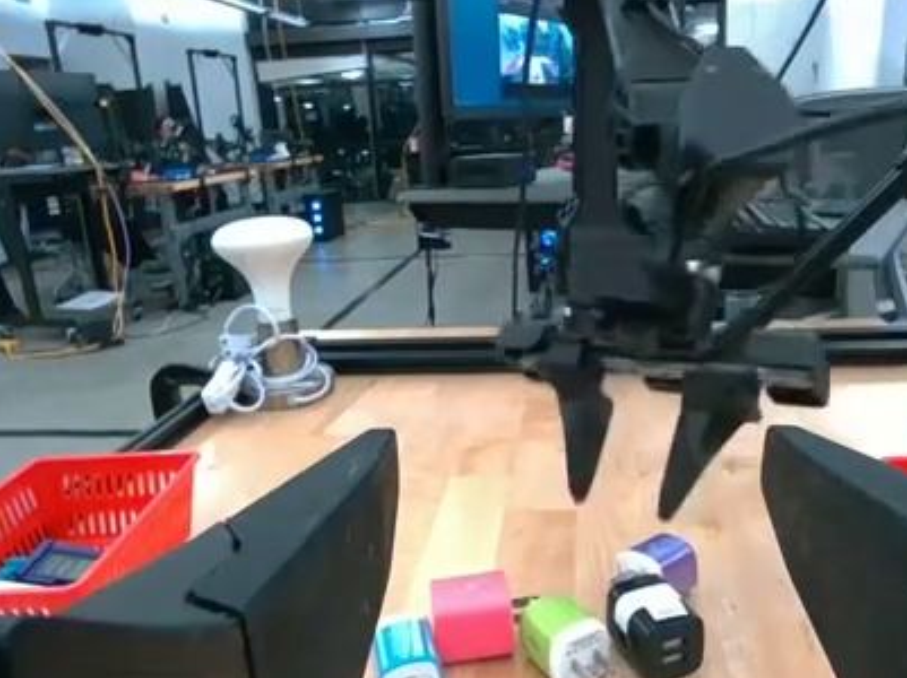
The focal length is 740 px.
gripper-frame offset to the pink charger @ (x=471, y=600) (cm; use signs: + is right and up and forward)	(-3.0, -20.1, 20.2)
